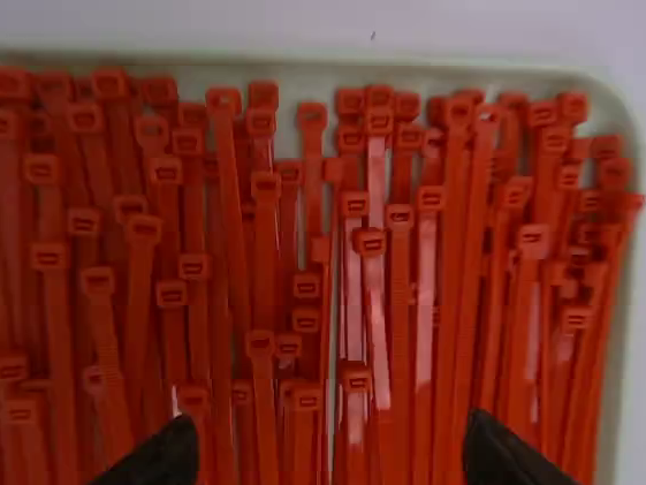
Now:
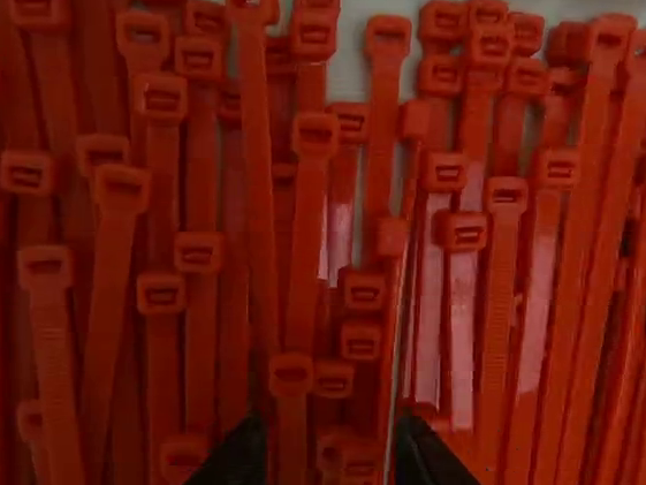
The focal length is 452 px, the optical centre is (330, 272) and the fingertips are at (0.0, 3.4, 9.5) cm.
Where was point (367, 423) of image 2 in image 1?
[313, 373]
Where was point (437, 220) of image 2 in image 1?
[352, 235]
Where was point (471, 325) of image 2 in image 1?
[382, 305]
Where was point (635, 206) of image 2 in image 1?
[490, 219]
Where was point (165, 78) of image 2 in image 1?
[167, 159]
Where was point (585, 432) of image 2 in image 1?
[470, 373]
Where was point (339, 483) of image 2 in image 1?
[296, 412]
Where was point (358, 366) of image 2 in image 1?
[304, 336]
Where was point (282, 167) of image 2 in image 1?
[247, 207]
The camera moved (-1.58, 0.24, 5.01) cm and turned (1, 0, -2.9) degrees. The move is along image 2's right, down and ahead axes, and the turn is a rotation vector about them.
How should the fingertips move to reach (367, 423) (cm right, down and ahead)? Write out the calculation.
Match in image 1: (313, 373)
Lens distortion: small
Without the rotation = (313, 373) rotated by (-1, 0, 2.9) degrees = (308, 380)
Parallax in x = 308 - 367 = -59 px
Pixels from centre = 308 - 330 = -22 px
Depth = (focal length · move right - pixels from centre · move ahead) / parallax = (452 · (-1.58) - (-22) · 5.01) / (-59) = (-714.16 - (-110.22)) / (-59) = -603.94 / (-59) = 10.2 cm
Right of the camera = (x - centre x) · depth / focal length = (367 - 330) · 10.2 / 452 = 0.8 cm
Down from the camera = (y - centre y) · depth / focal length = (423 - 272) · 10.2 / 452 = 3.4 cm
Offset = (right, down, depth) - fingertips = (0.8, 3.4, 10.2) - (0.0, 3.4, 9.5) = (0.8, 0.0, 0.7) cm
Between the fingers? maybe
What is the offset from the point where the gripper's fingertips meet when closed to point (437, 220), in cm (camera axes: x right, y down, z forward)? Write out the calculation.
Match in image 1: (352, 235)
Lens distortion: small
Without the rotation = (352, 235) rotated by (-1, 0, 2.9) degrees = (354, 244)
Parallax in x = 354 - 437 = -83 px
Pixels from centre = 354 - 330 = 24 px
Depth = (focal length · move right - pixels from centre · move ahead) / parallax = (452 · (-1.58) - 24 · 5.01) / (-83) = (-714.16 - 120.24) / (-83) = -834.4 / (-83) = 10.1 cm
Right of the camera = (x - centre x) · depth / focal length = (437 - 330) · 10.1 / 452 = 2.4 cm
Down from the camera = (y - centre y) · depth / focal length = (220 - 272) · 10.1 / 452 = -1.2 cm
Offset = (right, down, depth) - fingertips = (2.4, -1.2, 10.1) - (0.0, 3.4, 9.5) = (2.4, -4.6, 0.6) cm
Between the fingers? no
